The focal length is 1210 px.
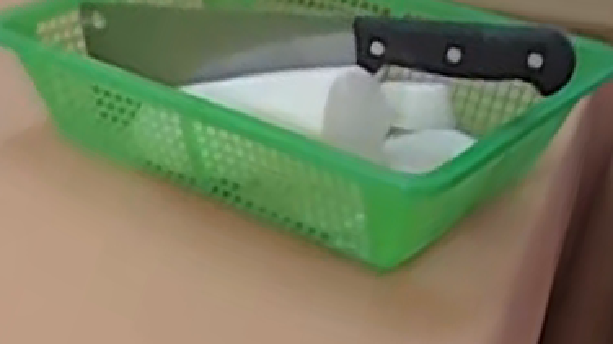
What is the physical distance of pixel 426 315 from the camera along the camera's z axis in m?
0.57

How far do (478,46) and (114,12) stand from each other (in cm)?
23.8

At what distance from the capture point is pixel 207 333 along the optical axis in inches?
22.09

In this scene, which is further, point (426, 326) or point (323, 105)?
point (323, 105)

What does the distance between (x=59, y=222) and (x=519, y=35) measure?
0.25 metres

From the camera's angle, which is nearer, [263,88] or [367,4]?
[263,88]

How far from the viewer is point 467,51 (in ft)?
1.92

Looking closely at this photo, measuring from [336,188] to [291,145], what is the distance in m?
0.03

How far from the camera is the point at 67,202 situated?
643 millimetres

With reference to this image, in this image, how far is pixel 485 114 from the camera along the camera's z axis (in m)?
0.75

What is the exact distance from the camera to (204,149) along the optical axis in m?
0.64

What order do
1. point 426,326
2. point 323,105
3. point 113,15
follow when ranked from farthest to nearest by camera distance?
point 113,15, point 323,105, point 426,326

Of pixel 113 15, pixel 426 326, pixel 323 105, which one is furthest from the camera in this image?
pixel 113 15

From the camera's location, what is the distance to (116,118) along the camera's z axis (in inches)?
26.49

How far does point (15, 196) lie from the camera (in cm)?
64.8

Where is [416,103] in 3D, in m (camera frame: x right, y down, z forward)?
(0.067, -0.041, 0.738)

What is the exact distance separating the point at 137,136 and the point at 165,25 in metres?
0.07

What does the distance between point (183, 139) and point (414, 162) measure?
0.450 feet

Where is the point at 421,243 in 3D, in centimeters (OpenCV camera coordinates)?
(5.7, 3.6, 60.0)

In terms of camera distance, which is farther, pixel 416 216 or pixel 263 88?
pixel 263 88

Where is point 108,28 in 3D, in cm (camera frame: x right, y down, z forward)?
(-11.7, -8.5, 71.7)

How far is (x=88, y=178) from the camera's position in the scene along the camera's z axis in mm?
680

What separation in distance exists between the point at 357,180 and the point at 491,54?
3.48 inches
